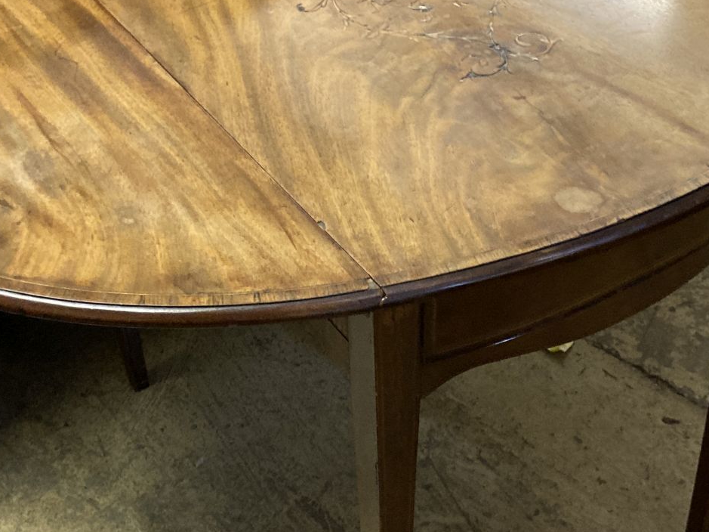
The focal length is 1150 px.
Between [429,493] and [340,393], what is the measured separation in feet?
0.72

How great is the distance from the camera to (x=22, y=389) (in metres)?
1.67

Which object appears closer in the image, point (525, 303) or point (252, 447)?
point (525, 303)

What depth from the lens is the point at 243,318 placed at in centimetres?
77

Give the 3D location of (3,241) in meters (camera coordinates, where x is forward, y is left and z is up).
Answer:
(0.82, 0.25, 0.02)

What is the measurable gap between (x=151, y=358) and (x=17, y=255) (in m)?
0.91

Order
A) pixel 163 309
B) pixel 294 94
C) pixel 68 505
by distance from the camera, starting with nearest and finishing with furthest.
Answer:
pixel 163 309 < pixel 294 94 < pixel 68 505

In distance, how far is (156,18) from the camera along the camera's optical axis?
104 centimetres

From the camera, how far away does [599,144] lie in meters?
0.88

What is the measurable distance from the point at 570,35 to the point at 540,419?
0.73 metres

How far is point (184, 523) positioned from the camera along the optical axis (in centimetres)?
148

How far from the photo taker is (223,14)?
1044 millimetres

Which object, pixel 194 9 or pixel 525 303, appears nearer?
pixel 525 303

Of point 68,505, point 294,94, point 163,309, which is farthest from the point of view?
point 68,505

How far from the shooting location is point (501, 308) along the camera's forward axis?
88cm

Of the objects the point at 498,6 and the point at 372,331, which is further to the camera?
the point at 498,6

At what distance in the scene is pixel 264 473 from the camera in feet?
5.05

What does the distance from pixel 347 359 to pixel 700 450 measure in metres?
0.69

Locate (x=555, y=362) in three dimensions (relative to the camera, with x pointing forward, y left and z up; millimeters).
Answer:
(1669, -293, -140)

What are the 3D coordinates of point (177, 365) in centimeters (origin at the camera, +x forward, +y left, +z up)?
(169, 26, -15)

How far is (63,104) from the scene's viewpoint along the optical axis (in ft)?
3.09

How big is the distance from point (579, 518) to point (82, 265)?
0.87m

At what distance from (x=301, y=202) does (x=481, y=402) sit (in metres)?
0.83
